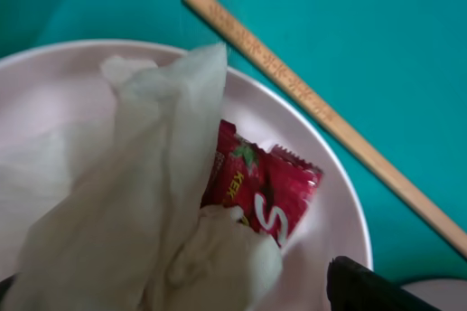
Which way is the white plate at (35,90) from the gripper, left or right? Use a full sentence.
Relative to my fingers, the white plate at (35,90) is on my left.

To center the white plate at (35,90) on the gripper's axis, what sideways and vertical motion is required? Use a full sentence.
To line the gripper up with the white plate at (35,90) in its own frame, it should move 2.1 in left and 2.0 in up.

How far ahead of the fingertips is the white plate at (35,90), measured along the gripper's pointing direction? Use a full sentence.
The approach-axis offset between the TCP and the white plate at (35,90) is 1.0 in.

